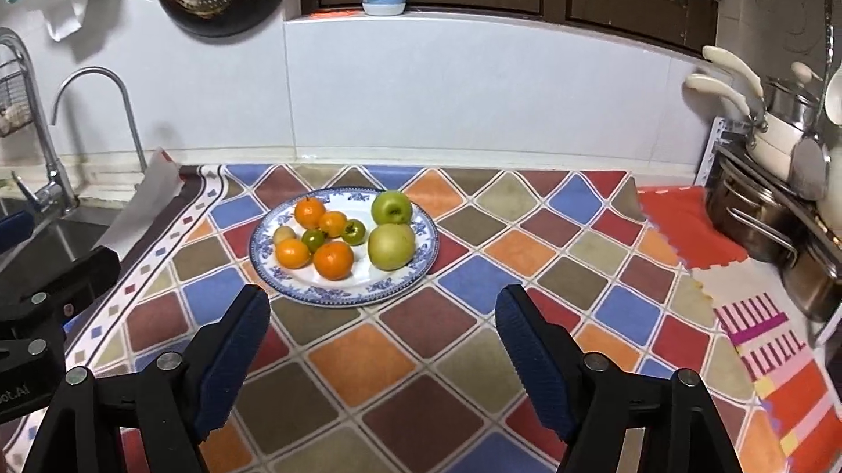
Prompt: Going by the image alone, is the blue-and-white plate at (369, 286) on the right or the left of the faucet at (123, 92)? Answer in JSON.
Response: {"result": "right"}

Prompt: Left or right: which way does the green apple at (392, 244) travel to reach the faucet in this shot? Answer in JSON.
Response: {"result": "left"}

Prompt: In this gripper camera view, is the green apple narrow enough to fit between fingers that open to 0.07 meters? Answer in JSON.
Response: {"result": true}

Prompt: Which way does the faucet have to go in the picture to reach the blue-and-white plate at (369, 286)? Up or down? Answer in JSON.
Response: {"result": "down"}

